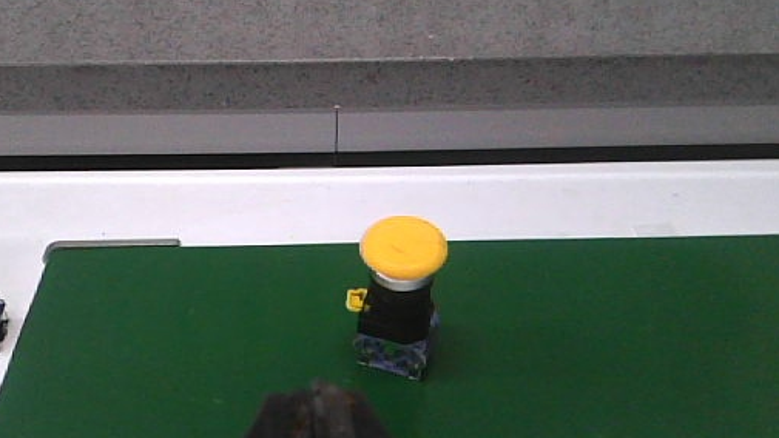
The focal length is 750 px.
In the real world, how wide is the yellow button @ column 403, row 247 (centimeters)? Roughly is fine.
4
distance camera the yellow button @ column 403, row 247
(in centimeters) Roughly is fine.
33
